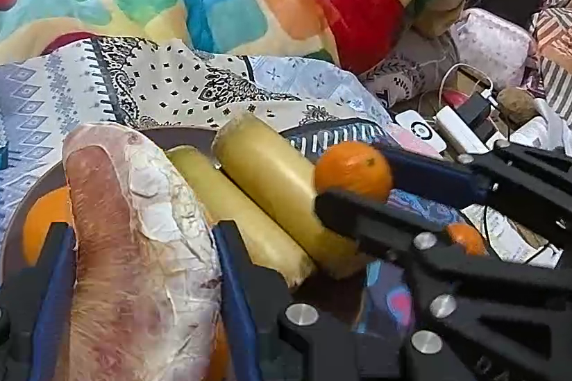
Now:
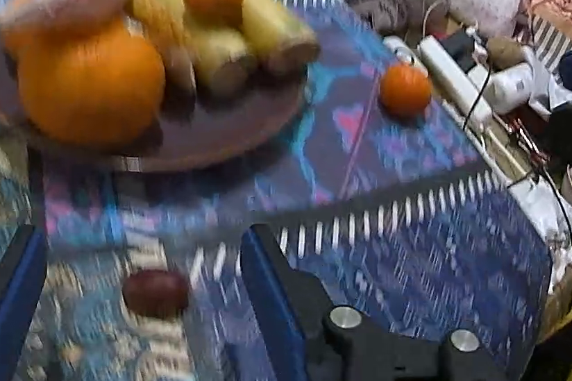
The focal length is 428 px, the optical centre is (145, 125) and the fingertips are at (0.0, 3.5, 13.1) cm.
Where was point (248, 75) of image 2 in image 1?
[304, 279]
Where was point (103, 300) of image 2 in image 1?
out of view
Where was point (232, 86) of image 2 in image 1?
[289, 296]
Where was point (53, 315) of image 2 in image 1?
out of view
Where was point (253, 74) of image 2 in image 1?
[310, 278]
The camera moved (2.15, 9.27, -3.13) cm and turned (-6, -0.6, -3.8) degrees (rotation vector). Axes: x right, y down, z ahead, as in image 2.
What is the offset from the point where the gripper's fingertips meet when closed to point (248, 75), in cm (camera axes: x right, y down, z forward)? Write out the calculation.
Match in image 1: (304, 279)
Lens distortion: too large to triangulate
Depth ~ 24.1 cm
Right of the camera ~ 6.0 cm
Down from the camera ~ -2.9 cm
Offset = (right, down, depth) - fingertips = (6.0, -2.9, 24.1) - (0.0, 3.5, 13.1) = (6.0, -6.4, 11.0) cm
Between the fingers? no
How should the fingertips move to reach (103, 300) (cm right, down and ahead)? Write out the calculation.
Match in image 1: out of view, so can't triangulate
Depth ~ 16.1 cm
Right of the camera ~ -1.7 cm
Down from the camera ~ 7.0 cm
Offset = (right, down, depth) - fingertips = (-1.7, 7.0, 16.1) - (0.0, 3.5, 13.1) = (-1.7, 3.5, 3.0) cm
Between the fingers? no
